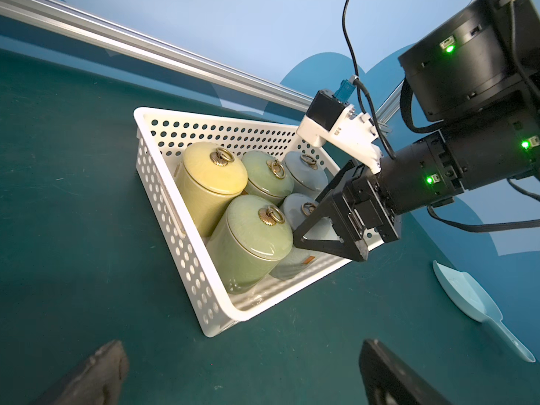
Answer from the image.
1. How long is a straight line from the fingertips to the yellow canister at (211, 180) in centimetres?
Something like 18.1 cm.
